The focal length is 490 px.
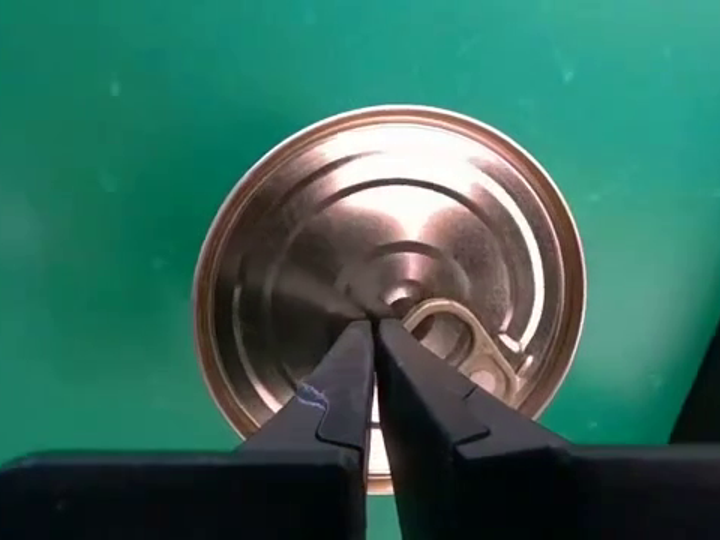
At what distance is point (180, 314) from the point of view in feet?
0.448

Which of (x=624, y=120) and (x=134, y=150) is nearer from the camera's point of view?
(x=134, y=150)

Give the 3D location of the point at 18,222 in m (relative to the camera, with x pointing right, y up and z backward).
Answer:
(-0.091, 0.013, -0.124)

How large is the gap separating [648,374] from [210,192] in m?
0.151

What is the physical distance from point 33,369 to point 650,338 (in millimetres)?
188

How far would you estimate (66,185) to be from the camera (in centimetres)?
12.4

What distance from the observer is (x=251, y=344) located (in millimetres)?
125

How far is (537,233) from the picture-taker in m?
0.130

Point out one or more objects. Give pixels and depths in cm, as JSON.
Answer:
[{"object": "gold can", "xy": [392, 293], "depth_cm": 12.4}, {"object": "mat", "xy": [23, 165], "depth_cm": 12.1}]

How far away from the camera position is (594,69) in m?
0.141

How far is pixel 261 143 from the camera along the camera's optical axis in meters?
0.130

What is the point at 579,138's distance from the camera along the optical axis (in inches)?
5.69

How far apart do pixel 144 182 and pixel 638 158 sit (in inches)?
5.60

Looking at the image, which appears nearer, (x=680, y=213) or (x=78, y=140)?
(x=78, y=140)

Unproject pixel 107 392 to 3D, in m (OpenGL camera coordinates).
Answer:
(-0.073, -0.035, -0.137)

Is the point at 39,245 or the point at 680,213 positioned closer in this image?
the point at 39,245

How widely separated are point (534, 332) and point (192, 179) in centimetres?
10.2

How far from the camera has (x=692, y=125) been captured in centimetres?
14.9
